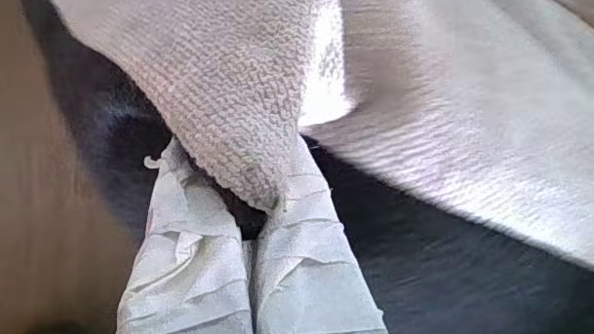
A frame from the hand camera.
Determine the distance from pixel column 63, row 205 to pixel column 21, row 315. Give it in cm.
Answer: It comes to 12.8cm.
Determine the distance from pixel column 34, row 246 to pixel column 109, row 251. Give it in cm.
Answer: It comes to 9.6cm.
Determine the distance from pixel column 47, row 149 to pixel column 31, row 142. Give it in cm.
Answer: It comes to 2.0cm.
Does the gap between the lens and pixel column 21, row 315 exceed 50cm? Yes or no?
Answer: Yes.
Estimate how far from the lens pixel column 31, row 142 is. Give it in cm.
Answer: The depth is 63.1cm.
